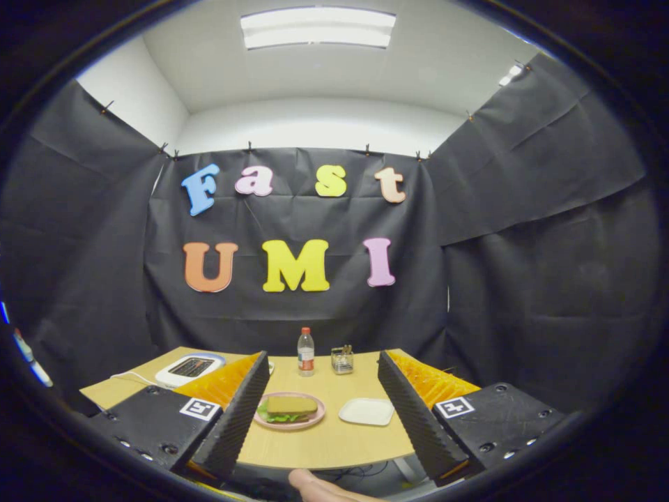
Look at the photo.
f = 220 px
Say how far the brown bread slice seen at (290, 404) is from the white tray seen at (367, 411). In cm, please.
21.8 centimeters
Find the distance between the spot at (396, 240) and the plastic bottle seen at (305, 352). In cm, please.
85.3 centimeters
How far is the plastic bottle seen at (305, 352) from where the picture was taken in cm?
73.7 centimeters
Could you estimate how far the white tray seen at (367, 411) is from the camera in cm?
45.8 centimeters
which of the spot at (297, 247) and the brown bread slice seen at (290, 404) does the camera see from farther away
The spot at (297, 247)
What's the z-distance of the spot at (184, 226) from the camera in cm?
110.3 centimeters
